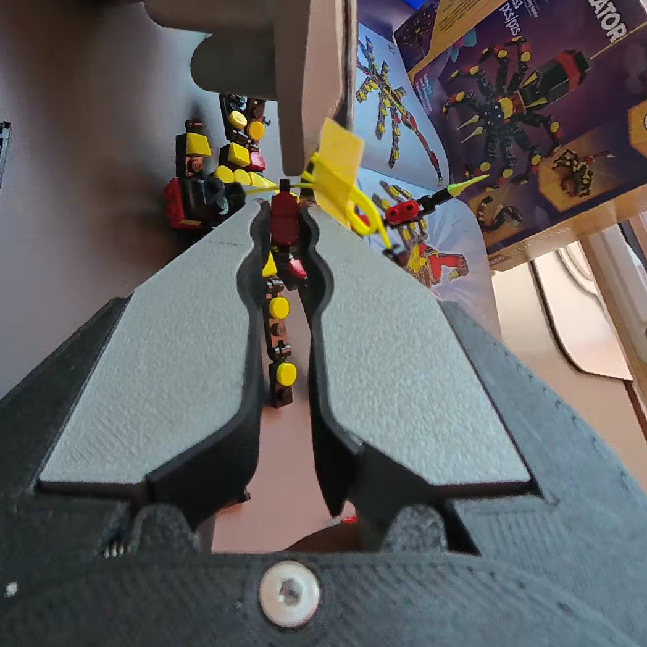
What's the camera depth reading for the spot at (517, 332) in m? 0.345 m
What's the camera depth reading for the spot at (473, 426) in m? 0.077 m
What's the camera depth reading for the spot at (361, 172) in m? 0.267 m
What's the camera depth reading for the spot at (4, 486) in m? 0.064 m
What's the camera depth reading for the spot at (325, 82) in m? 0.127 m
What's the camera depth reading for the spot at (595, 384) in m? 0.400 m
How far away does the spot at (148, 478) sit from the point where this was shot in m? 0.066 m
